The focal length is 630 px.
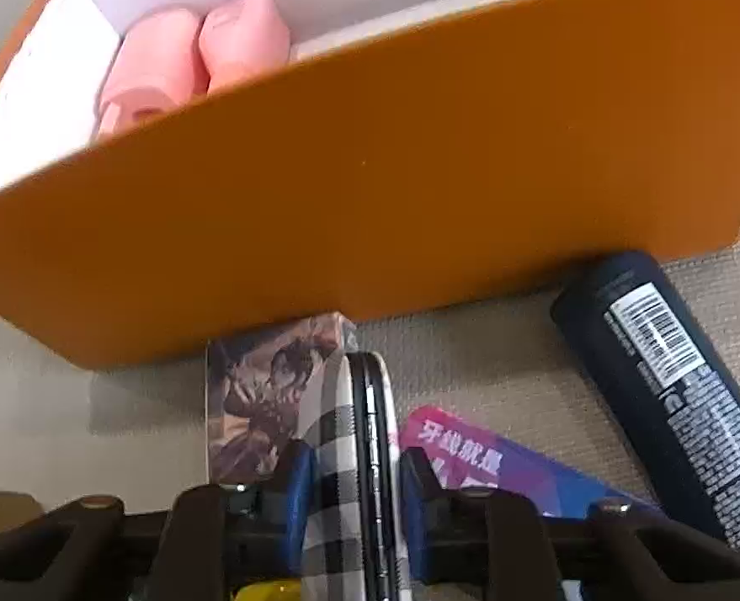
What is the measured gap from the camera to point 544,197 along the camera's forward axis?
18.3 cm

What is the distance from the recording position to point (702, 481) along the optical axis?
0.154 metres

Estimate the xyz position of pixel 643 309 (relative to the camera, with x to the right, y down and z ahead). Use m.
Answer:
(0.084, 0.002, 0.181)

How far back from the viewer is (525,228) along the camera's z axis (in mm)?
196

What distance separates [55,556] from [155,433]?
20.3 cm

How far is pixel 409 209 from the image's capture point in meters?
0.187

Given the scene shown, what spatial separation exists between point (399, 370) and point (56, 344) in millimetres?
154

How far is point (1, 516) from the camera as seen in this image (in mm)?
207

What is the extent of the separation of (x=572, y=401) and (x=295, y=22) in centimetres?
26.8

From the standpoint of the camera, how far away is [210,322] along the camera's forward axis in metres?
0.244

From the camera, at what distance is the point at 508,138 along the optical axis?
16.2 centimetres

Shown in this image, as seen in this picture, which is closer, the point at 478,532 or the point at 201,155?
the point at 478,532

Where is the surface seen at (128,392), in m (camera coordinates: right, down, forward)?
(-0.116, 0.044, 0.285)

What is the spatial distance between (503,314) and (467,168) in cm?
7.9

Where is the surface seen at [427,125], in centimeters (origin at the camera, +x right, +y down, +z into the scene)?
(1.5, -4.5, 15.8)

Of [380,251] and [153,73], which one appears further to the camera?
[153,73]

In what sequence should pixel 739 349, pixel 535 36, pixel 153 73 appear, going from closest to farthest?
pixel 535 36 < pixel 739 349 < pixel 153 73

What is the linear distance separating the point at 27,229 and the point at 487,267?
0.158 metres

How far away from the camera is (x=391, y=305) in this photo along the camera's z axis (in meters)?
0.236

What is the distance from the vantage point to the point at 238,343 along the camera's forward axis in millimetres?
246

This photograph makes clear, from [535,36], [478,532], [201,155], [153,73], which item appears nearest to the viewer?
[478,532]

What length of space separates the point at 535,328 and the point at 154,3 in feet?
0.940

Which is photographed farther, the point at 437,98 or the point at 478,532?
the point at 437,98
